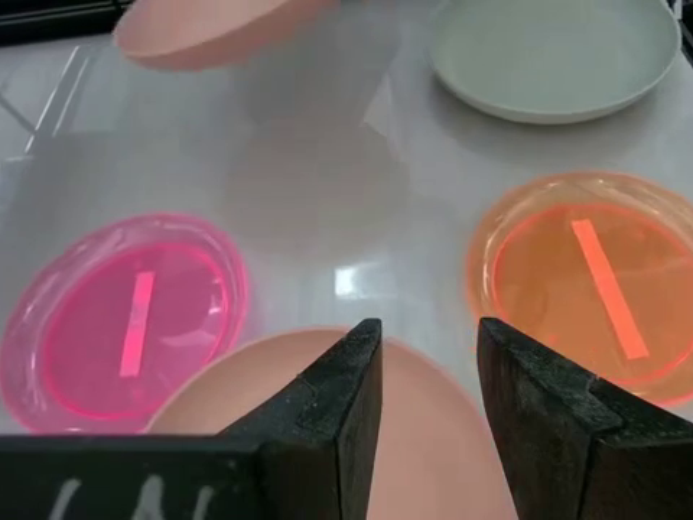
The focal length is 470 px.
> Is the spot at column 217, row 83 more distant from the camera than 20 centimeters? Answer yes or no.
yes
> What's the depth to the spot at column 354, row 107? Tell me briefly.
Roughly 39.4 centimeters from the viewpoint.
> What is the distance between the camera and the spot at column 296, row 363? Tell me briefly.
Roughly 26.8 centimeters from the viewpoint.
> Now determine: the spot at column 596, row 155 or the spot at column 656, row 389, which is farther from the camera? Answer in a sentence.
The spot at column 596, row 155 is further.
